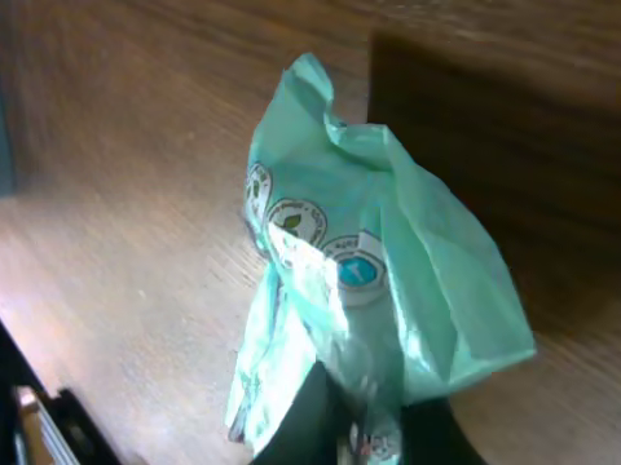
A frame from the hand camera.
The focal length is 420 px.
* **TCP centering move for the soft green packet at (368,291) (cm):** 0.1 right, 3.4 up
